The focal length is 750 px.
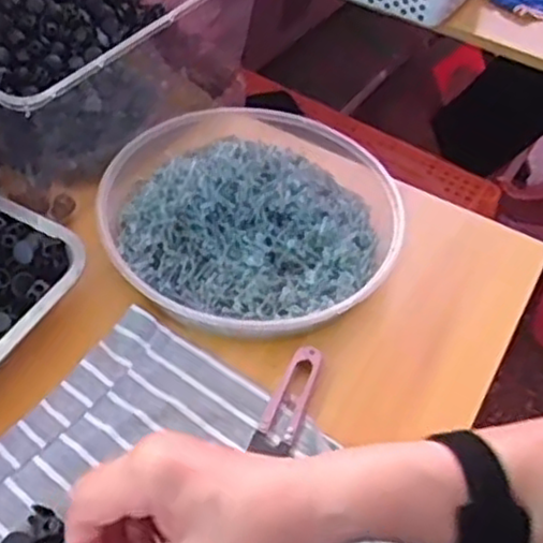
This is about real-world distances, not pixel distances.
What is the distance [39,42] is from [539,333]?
93.0 cm

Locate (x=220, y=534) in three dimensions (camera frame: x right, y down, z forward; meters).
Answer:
(-0.024, 0.114, 0.355)

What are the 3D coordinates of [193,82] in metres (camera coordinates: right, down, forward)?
(-0.073, -0.179, 0.693)

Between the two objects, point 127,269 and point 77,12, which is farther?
point 77,12

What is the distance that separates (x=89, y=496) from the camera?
1.193 ft

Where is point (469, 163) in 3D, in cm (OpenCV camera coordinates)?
(33.1, -18.5, 129.1)

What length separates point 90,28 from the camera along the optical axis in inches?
26.31

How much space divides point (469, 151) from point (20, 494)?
0.99m

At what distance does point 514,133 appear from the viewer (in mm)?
1181

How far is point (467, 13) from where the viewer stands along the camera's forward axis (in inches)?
35.00

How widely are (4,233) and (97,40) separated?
0.758 ft

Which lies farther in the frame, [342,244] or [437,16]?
[437,16]

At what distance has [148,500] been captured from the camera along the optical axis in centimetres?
35.9

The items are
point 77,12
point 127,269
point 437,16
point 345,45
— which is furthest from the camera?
point 345,45

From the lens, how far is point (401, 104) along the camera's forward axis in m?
1.36

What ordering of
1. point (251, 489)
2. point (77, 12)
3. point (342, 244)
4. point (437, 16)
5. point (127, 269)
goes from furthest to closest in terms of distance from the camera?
point (437, 16)
point (77, 12)
point (342, 244)
point (127, 269)
point (251, 489)

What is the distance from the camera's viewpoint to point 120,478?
357 millimetres

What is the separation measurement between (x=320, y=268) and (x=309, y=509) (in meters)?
0.23

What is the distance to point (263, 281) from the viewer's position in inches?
21.54

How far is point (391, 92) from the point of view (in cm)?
135.3

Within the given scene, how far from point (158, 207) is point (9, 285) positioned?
120mm

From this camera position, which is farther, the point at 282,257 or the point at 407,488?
the point at 282,257

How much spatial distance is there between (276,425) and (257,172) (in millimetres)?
183
